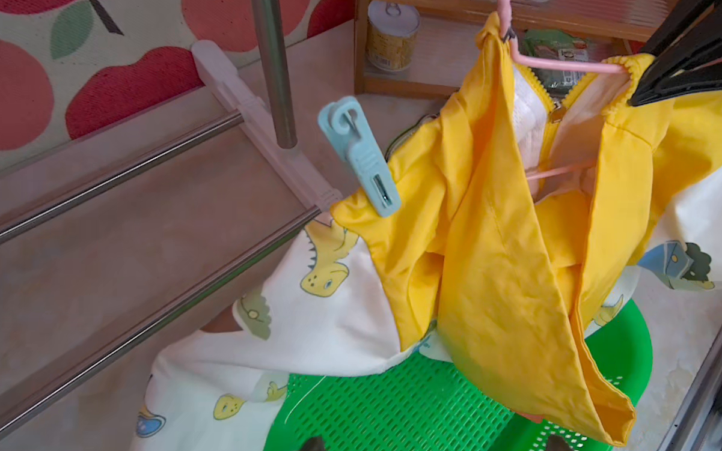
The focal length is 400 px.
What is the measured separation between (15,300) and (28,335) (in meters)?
0.04

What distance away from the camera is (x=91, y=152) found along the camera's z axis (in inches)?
21.01

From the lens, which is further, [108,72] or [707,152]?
[108,72]

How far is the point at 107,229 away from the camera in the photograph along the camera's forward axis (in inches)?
19.46

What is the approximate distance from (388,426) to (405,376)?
0.05 meters

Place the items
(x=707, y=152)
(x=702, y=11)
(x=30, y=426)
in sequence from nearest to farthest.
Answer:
(x=702, y=11) < (x=707, y=152) < (x=30, y=426)

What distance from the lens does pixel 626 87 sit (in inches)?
6.97

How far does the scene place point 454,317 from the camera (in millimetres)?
228

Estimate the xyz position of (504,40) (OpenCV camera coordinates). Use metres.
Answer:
(0.068, -0.082, 0.181)

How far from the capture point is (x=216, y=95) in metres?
0.57

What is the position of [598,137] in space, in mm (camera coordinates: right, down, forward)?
(124, -43, 191)

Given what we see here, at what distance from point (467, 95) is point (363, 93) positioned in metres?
0.43

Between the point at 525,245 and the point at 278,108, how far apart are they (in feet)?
1.04

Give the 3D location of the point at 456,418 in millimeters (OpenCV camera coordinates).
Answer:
(103, 192, 416)

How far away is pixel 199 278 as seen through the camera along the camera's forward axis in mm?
475

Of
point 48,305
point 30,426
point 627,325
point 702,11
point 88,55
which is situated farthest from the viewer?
point 88,55

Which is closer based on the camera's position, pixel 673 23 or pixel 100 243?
pixel 673 23

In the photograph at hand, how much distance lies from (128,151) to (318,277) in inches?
16.71

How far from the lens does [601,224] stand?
19.3cm

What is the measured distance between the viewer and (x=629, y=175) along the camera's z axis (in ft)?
0.63

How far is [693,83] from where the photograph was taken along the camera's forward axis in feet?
0.53

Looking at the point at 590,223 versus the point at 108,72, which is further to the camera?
the point at 108,72

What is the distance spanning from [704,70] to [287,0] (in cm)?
56.2
